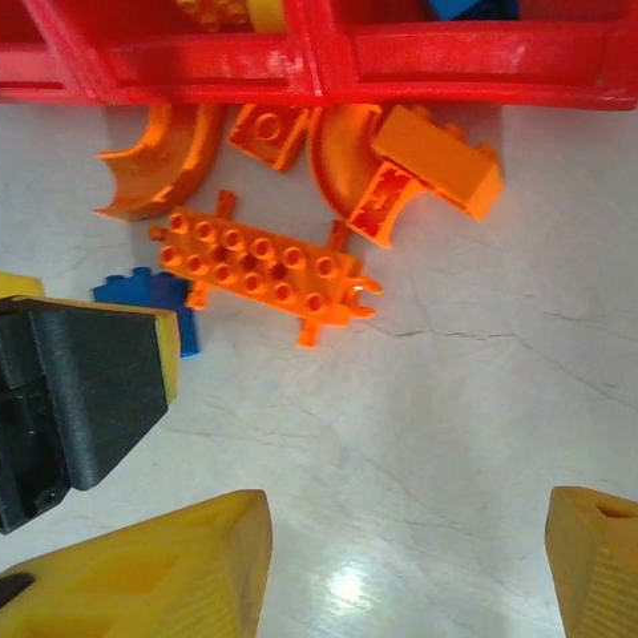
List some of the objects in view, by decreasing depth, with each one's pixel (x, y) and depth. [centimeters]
- orange curved toy block: [178, 146], 25.4 cm
- orange toy brick: [273, 134], 24.4 cm
- orange curved toy block: [320, 286], 22.5 cm
- orange curved toy block: [368, 193], 22.2 cm
- orange toy brick: [468, 177], 19.6 cm

